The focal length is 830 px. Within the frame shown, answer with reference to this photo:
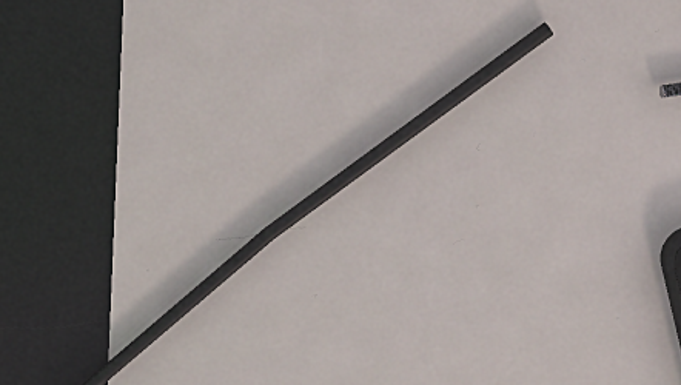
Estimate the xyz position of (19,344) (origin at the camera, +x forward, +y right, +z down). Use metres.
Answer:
(0.269, -0.103, 0.049)

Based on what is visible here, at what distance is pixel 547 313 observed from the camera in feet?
0.879

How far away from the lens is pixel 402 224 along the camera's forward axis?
0.854 ft

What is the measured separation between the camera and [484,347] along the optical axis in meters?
0.270

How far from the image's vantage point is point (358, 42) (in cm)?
24.8

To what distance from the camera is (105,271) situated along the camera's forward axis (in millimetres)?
264

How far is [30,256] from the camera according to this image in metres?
0.262

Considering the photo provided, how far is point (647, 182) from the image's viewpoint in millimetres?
259

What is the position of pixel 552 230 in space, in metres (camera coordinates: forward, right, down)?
(0.262, 0.067, 0.012)

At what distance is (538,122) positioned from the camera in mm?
254

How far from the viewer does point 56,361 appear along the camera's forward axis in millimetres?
270
